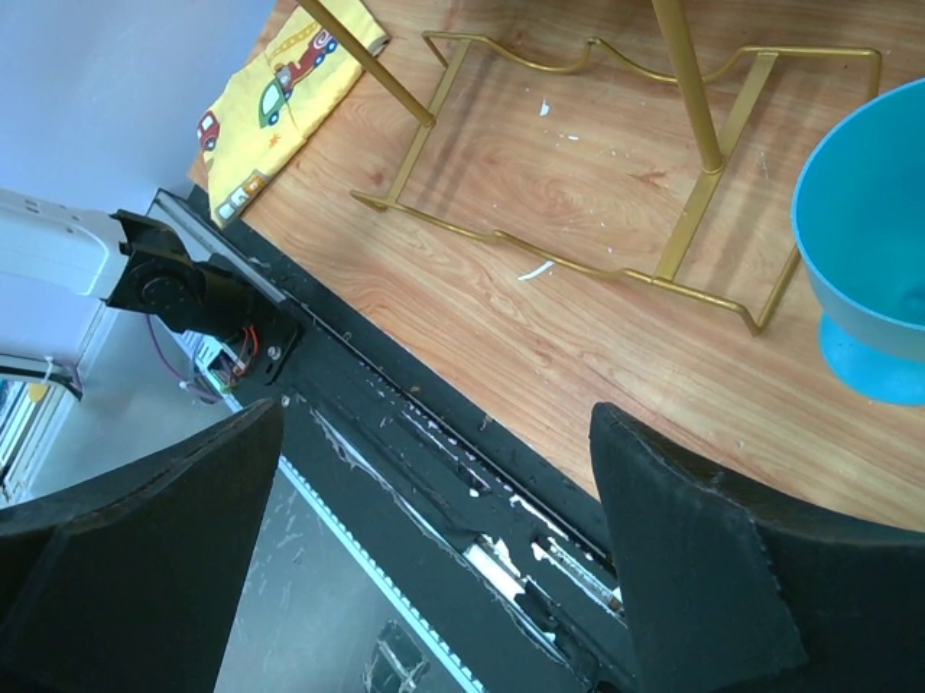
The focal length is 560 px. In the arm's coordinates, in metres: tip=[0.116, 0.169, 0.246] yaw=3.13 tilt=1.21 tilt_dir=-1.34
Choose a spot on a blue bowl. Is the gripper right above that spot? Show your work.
Blue bowl: at (859, 198)
Spot straight below the gripper: (658, 464)
Gap right in the image ≈ 0.111 m
Gap up in the image ≈ 0.085 m
Image right, in the arm's axes = (cos(yaw), sin(yaw)) = (cos(3.13), sin(3.13)) = (-1.000, 0.012)
Image up, in the arm's axes = (-sin(yaw), cos(yaw)) = (-0.012, -1.000)
Move = gap right × image right + gap up × image up = 0.111 × (-1.000, 0.012) + 0.085 × (-0.012, -1.000) = (-0.112, -0.084) m
Goal = tip + move = (0.116, 0.169) + (-0.112, -0.084) = (0.004, 0.085) m
Length of the move = √((-0.112)² + (-0.084)²) = 0.140 m
Lined up (within 0.02 m)? 0.140 ≥ 0.02, so no
